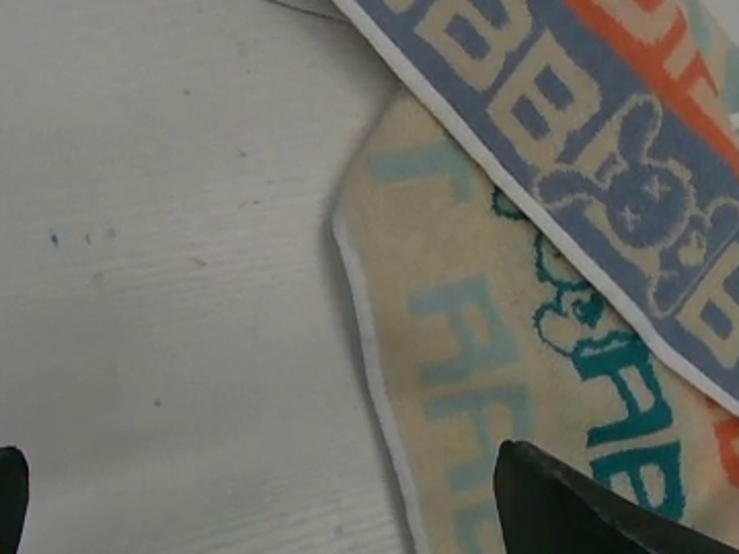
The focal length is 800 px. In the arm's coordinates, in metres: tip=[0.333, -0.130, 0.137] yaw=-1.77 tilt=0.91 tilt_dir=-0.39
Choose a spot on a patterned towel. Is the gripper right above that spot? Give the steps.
Patterned towel: at (573, 290)
Spot straight below the gripper: (188, 410)
Error right in the image ≈ 0.146 m
Error up in the image ≈ 0.045 m
Image right, in the arm's axes = (cos(yaw), sin(yaw)) = (cos(-1.77), sin(-1.77)) = (-0.198, -0.980)
Image up, in the arm's axes = (-sin(yaw), cos(yaw)) = (0.980, -0.198)
Move = error right × image right + error up × image up = 0.146 × (-0.198, -0.980) + 0.045 × (0.980, -0.198) = (0.015, -0.152) m
Target = tip + move = (0.333, -0.130) + (0.015, -0.152) = (0.348, -0.282) m
Distance to move = √(0.015² + (-0.152)²) = 0.153 m
Lined up (within 0.02 m)? 0.153 ≥ 0.02, so no
